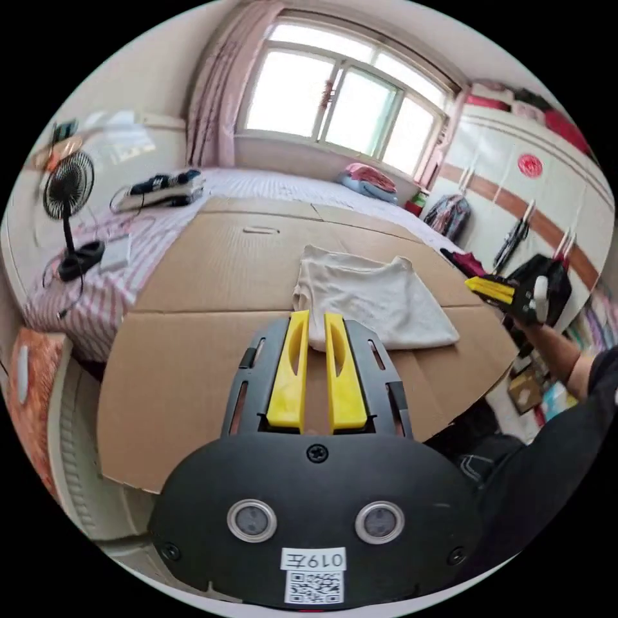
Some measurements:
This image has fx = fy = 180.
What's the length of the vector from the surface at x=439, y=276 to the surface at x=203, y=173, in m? Approximately 2.364 m
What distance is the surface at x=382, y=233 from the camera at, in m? Approximately 0.982 m
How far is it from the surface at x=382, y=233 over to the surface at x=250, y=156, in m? Approximately 2.370 m
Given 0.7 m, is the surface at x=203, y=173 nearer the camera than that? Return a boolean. False
